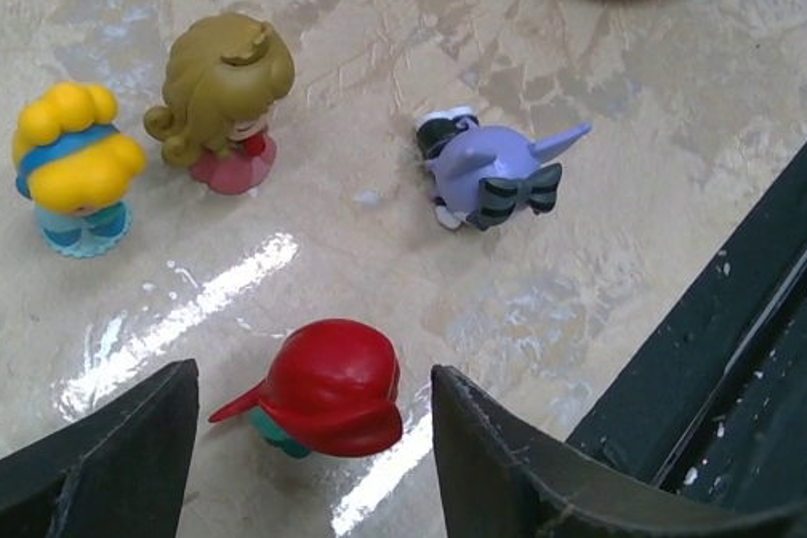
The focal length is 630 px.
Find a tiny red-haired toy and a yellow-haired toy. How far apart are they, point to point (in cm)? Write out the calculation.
Tiny red-haired toy: pixel (325, 397), depth ≈ 14.5 cm
Yellow-haired toy: pixel (76, 165), depth ≈ 14.6 cm
Difference across the image ≈ 8.0 cm
Depth difference = 14.6 − 14.5 = 0.1 cm
Distance = √(difference across the image² + depth difference²) = √(8.0² + 0.1²) = 8.0 cm
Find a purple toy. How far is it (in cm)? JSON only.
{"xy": [489, 170], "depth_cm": 19.6}
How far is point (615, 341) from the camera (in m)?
0.23
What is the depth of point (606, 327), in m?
0.23
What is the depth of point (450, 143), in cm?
20.8
